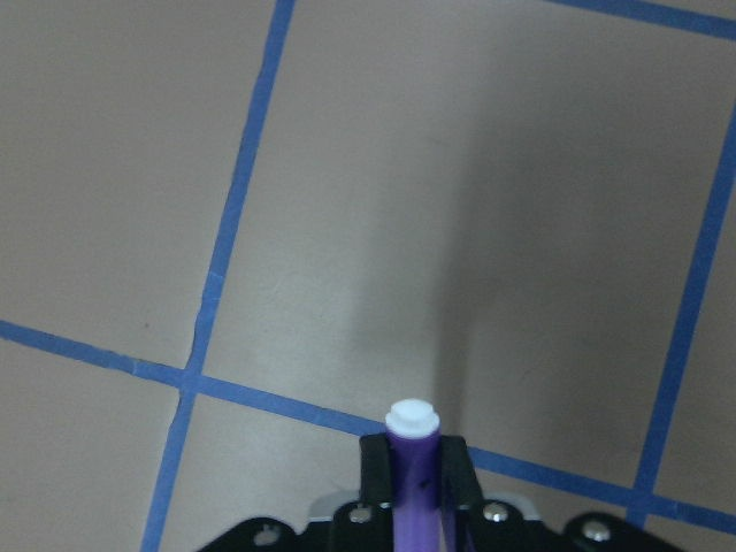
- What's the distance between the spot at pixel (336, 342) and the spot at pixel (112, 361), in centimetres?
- The distance is about 12.4 centimetres.
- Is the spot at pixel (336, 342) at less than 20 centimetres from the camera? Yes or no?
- No.
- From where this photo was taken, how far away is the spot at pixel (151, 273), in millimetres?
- 288 millimetres.
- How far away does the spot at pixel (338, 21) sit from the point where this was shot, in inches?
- It's roughly 10.9 inches from the lens.
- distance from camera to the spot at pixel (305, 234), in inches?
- Depth: 11.1 inches.
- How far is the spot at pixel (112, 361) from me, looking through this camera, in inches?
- 11.4 inches from the camera.
